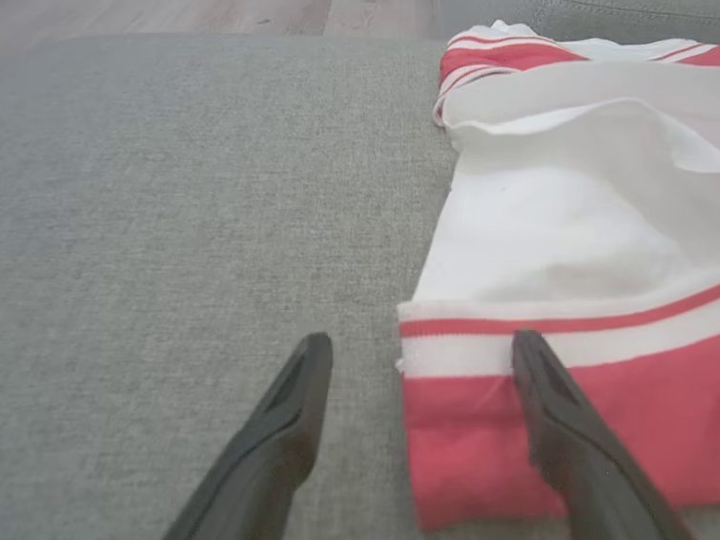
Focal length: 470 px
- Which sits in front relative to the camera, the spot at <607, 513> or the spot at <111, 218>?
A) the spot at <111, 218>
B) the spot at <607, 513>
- B)
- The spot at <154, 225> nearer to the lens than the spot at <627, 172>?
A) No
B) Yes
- A)
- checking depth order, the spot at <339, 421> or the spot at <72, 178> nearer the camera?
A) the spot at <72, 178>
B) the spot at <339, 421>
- B)
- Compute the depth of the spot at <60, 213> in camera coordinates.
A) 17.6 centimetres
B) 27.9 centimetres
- A)
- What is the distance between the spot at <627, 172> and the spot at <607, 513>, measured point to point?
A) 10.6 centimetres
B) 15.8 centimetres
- A)
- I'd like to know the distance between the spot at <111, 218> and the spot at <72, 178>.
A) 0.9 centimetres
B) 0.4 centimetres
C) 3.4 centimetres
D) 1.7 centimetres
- C)
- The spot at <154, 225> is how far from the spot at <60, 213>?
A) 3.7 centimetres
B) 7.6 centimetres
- A)
